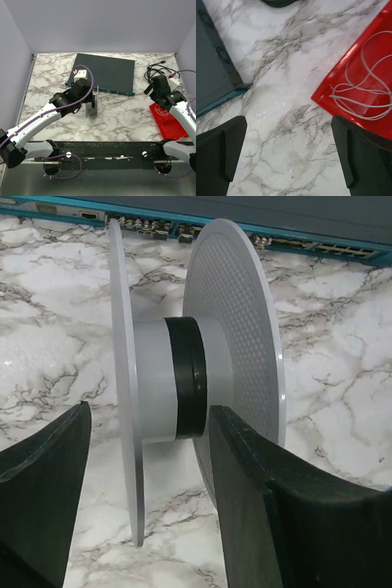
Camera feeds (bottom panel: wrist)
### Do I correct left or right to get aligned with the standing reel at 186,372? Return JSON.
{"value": "right"}

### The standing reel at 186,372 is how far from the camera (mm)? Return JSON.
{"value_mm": 213}

